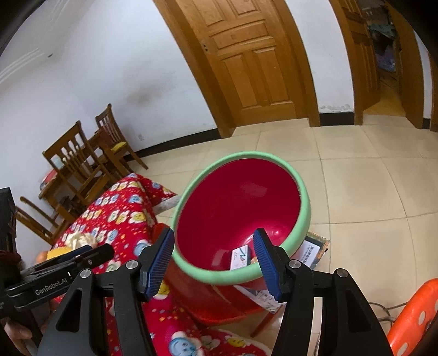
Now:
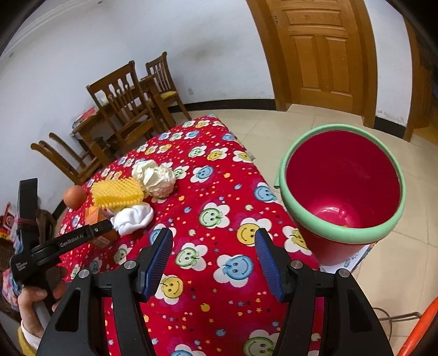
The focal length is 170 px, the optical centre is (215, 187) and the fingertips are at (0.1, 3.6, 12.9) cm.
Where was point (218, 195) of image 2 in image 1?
[116, 253]
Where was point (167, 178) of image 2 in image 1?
[87, 244]
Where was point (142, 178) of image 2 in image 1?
[71, 247]
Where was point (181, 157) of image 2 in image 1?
[104, 222]
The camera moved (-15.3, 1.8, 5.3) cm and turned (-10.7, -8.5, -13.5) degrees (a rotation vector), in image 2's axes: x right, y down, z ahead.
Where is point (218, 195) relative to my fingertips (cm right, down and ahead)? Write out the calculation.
In image 1: (116, 253)
Lens distortion: too large to triangulate
Estimated depth ≈ 22.4 cm
Right of the camera = (x - centre x) × depth / focal length = (218 - 215) × 22.4 / 170 = 0.4 cm
Down from the camera = (y - centre y) × depth / focal length = (195 - 187) × 22.4 / 170 = 1.1 cm
From the fingertips = (right, down, depth) - fingertips = (0.4, 1.1, 22.4) - (0.1, 3.6, 12.9) = (0.3, -2.5, 9.5) cm
Would closing now pinch that exact spot? no
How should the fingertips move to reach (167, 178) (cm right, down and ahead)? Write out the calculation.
In image 1: (87, 244)
Lens distortion: too large to triangulate
Estimated depth ≈ 23.3 cm
Right of the camera = (x - centre x) × depth / focal length = (167 - 215) × 23.3 / 170 = -6.6 cm
Down from the camera = (y - centre y) × depth / focal length = (178 - 187) × 23.3 / 170 = -1.2 cm
From the fingertips = (right, down, depth) - fingertips = (-6.6, -1.2, 23.3) - (0.1, 3.6, 12.9) = (-6.7, -4.8, 10.4) cm
Would closing now pinch that exact spot? no
